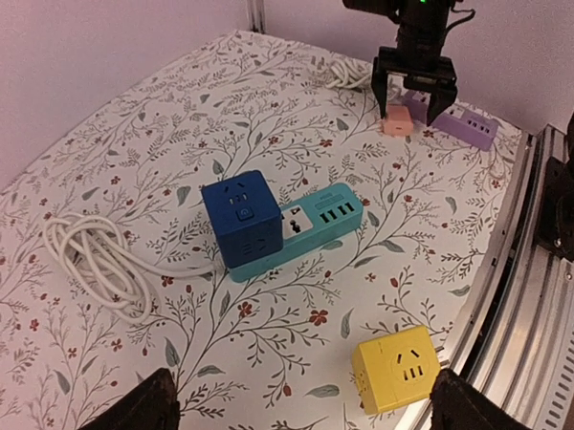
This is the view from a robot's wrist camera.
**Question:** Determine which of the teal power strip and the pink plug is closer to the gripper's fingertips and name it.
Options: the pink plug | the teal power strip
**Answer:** the teal power strip

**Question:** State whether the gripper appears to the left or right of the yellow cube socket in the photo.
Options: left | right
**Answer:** left

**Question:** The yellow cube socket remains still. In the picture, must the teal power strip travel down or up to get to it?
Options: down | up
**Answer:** down

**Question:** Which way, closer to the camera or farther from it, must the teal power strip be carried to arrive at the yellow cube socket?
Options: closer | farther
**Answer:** closer

